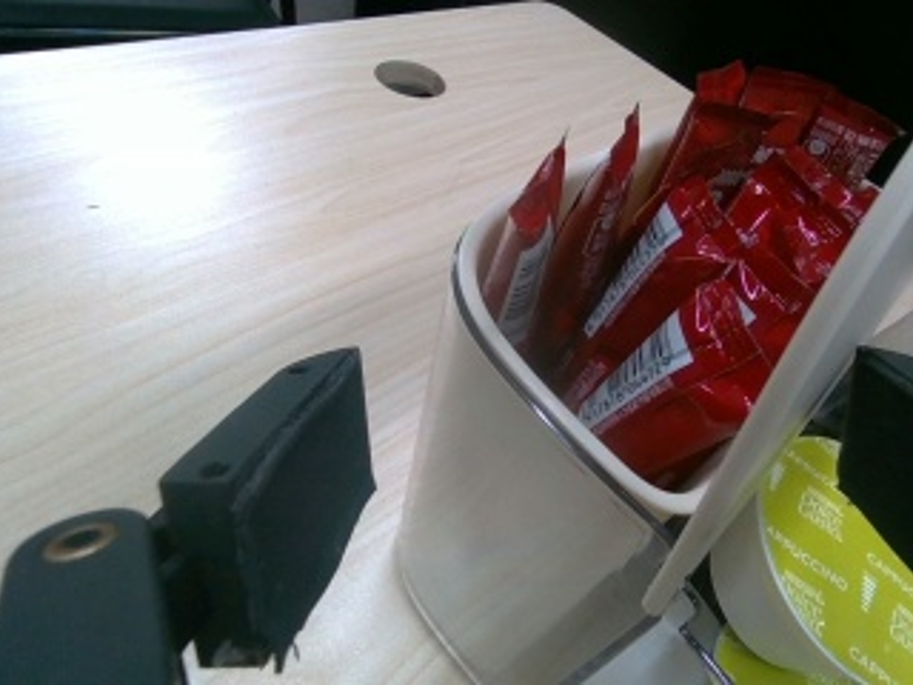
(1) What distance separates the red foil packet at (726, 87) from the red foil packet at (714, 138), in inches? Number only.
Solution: 0.7
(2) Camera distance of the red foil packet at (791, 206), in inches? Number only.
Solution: 6.2
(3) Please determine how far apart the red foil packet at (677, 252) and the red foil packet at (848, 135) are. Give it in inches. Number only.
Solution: 3.9
